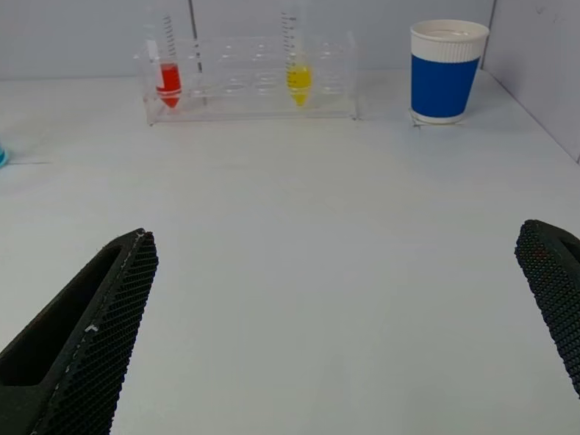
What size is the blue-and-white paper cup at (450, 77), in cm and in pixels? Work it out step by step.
True size ≈ 10.8 cm
Edges: (450, 20), (450, 123)
Size in the image = 123 - 20 = 103 px
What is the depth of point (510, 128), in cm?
50.3
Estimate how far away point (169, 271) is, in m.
0.331
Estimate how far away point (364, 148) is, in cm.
47.2
